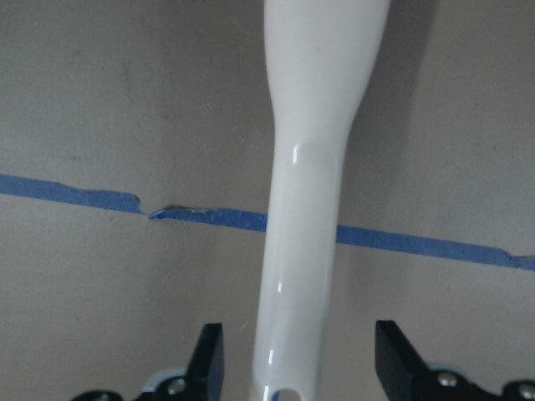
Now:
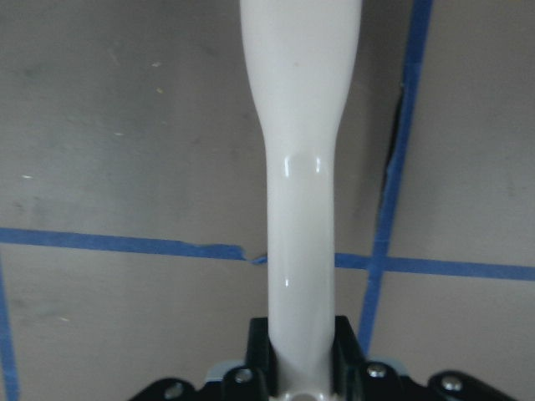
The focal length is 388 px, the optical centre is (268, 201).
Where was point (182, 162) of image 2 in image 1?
[60, 78]
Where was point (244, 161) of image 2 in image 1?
[140, 84]
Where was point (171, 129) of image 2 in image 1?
[45, 32]
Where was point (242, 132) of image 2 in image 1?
[137, 44]
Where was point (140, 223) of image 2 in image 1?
[8, 155]
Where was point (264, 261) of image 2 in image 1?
[164, 217]
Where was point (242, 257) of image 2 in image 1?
[138, 210]
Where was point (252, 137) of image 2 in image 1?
[150, 52]
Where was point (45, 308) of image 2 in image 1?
out of view
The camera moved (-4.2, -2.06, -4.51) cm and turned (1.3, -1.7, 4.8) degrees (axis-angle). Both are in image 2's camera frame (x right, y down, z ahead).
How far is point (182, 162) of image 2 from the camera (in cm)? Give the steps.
Match in image 1: (60, 78)
Lens distortion: small
Corrected for the turn = (60, 78) rotated by (-1.3, 1.7, -4.8) degrees = (67, 106)
Shift in x = 67 - 182 = -115 px
Pixels from centre = 67 - 268 = -201 px
Depth = (focal length × move right - pixels from centre × move ahead) / shift = (388 × (-4.2) - (-201) × (-4.51)) / (-115) = (-1629.6 - 906.51) / (-115) = -2536.11 / (-115) = 22.1 cm
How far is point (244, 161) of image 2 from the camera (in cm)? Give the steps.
Match in image 1: (140, 84)
Lens distortion: small
Corrected for the turn = (140, 84) rotated by (-1.3, 1.7, -4.8) degrees = (145, 105)
Shift in x = 145 - 244 = -99 px
Pixels from centre = 145 - 268 = -123 px
Depth = (focal length × move right - pixels from centre × move ahead) / shift = (388 × (-4.2) - (-123) × (-4.51)) / (-99) = (-1629.6 - 554.73) / (-99) = -2184.33 / (-99) = 22.1 cm
